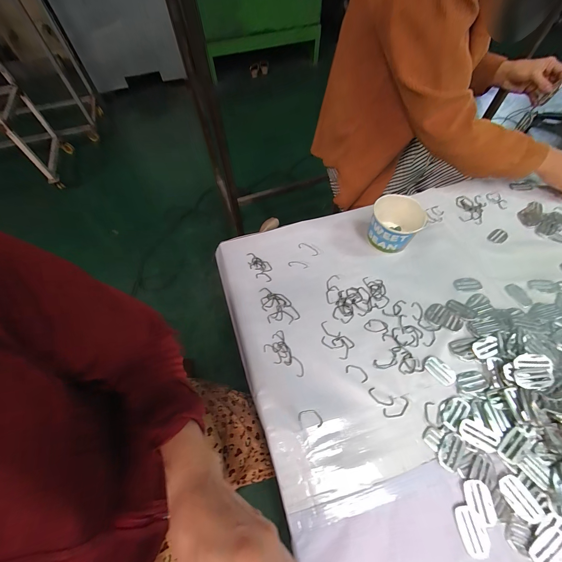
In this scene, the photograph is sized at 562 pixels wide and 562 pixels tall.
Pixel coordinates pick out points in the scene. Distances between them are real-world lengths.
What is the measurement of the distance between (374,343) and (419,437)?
137 millimetres

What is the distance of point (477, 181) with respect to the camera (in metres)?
0.634

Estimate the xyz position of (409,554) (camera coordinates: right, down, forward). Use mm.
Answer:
(148, 316, 305)

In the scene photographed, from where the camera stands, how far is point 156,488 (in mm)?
334

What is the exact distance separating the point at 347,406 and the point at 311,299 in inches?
7.03

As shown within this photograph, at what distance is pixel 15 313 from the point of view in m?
0.147

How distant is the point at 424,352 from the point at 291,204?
1.151 meters

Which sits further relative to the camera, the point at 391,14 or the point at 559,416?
the point at 391,14

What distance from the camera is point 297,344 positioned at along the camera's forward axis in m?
0.431

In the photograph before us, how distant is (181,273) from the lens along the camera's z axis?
1382mm

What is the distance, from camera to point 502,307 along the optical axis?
0.462 meters

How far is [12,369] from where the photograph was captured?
0.485 ft

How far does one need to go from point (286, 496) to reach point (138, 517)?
0.171 metres

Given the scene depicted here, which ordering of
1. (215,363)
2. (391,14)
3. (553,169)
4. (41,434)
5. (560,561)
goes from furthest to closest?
(215,363), (553,169), (391,14), (560,561), (41,434)

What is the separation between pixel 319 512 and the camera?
0.322 m

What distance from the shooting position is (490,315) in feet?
1.468

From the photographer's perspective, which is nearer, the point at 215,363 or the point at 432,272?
the point at 432,272

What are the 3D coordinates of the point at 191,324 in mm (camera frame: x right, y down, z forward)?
(-413, 201, 1225)

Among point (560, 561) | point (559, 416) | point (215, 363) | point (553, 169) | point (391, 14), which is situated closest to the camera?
point (560, 561)

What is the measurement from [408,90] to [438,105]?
0.065 m

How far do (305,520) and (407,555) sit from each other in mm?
121

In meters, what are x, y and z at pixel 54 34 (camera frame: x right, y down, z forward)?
(-1.560, -1.700, 1.822)

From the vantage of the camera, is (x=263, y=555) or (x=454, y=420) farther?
(x=454, y=420)
